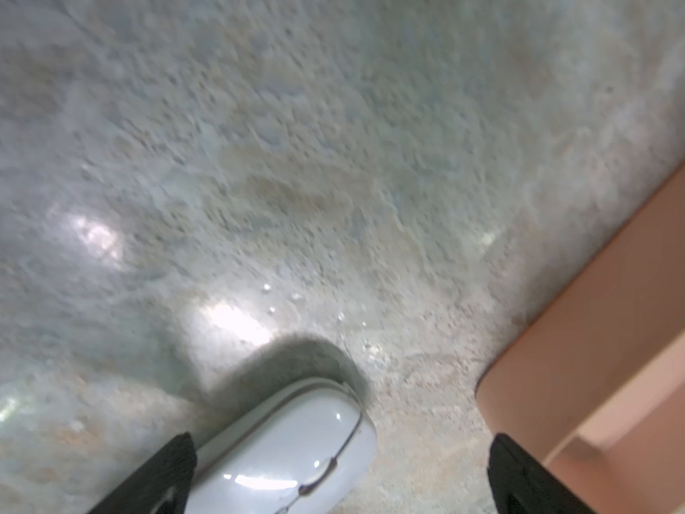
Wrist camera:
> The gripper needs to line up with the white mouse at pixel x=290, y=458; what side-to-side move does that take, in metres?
0.017 metres left, roughly.
